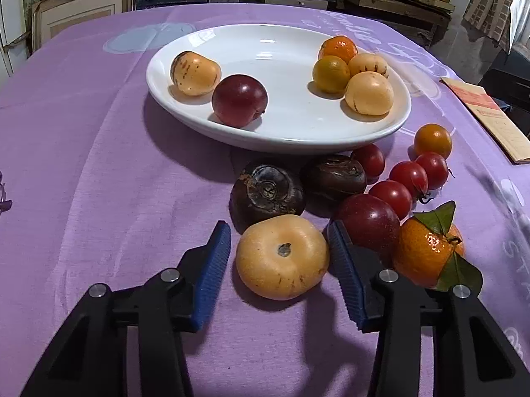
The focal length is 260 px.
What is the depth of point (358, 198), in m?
0.134
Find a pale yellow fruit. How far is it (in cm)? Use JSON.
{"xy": [283, 256], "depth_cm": 11.1}
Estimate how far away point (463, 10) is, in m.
1.156
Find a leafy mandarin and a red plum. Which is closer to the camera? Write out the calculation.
Leafy mandarin: pixel (428, 251), depth ~ 11.4 cm
Red plum: pixel (240, 101), depth ~ 17.5 cm
Compare the depths: 11.4 < 17.5
Closer to the camera: leafy mandarin
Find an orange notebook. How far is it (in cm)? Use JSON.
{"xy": [492, 118], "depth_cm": 33.0}
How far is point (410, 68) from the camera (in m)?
0.402
